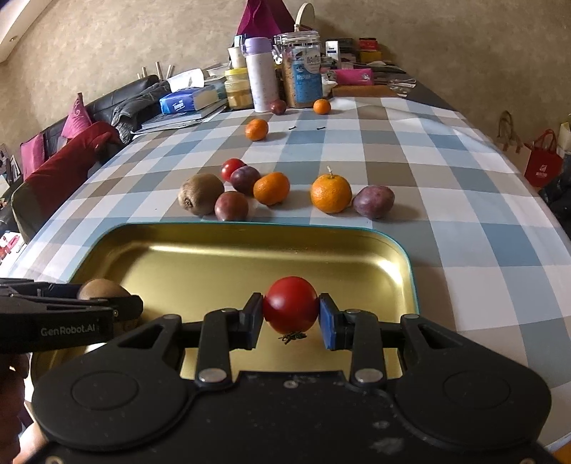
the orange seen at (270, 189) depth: 10.9 in.
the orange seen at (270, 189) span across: 1.6 in.
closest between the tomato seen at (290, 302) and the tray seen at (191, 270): The tomato.
